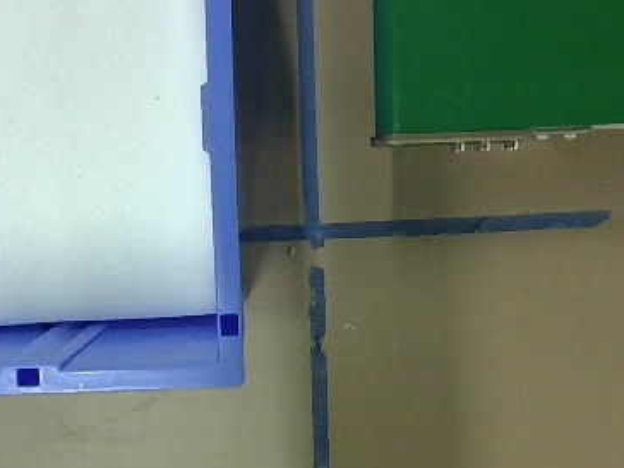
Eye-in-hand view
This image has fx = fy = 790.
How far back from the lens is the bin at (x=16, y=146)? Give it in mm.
I'd estimate 456 millimeters.
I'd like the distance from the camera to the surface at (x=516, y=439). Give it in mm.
The depth is 516 millimeters.
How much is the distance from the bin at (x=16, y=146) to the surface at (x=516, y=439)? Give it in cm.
I'd say 36.0 centimeters.
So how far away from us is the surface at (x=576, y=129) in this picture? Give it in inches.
17.3 inches.
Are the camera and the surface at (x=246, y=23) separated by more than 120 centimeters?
No.
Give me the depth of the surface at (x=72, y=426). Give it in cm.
Around 49.6 centimeters.
